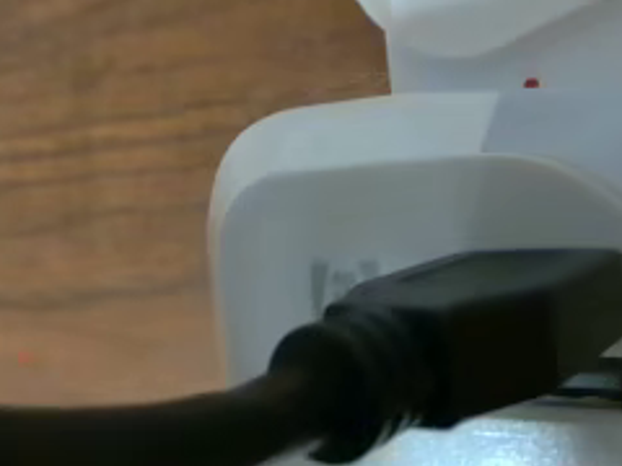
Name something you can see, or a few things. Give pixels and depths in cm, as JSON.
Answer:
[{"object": "black plug", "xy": [467, 340], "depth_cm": 5.3}]

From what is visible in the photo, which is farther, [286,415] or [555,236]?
[555,236]

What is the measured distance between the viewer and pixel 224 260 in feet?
0.336

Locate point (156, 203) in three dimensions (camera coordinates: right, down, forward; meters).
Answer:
(-0.032, -0.006, 0.179)

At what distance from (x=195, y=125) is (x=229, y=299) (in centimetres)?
7.7

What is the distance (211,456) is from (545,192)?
0.047m

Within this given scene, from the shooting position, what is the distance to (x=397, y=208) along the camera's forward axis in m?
0.086

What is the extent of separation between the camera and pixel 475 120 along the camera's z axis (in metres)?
0.085

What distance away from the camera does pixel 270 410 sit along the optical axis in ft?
0.144

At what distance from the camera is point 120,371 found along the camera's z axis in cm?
19.1

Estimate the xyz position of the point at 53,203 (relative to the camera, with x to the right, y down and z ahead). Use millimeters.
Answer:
(-59, -7, 195)

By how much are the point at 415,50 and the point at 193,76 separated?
6.7 centimetres

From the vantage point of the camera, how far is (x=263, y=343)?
3.91 inches

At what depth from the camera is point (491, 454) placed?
0.086 metres

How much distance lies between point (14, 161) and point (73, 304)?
0.037m

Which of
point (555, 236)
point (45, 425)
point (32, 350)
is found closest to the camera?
point (45, 425)

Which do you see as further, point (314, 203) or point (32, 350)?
point (32, 350)

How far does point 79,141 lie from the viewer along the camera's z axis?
188 mm
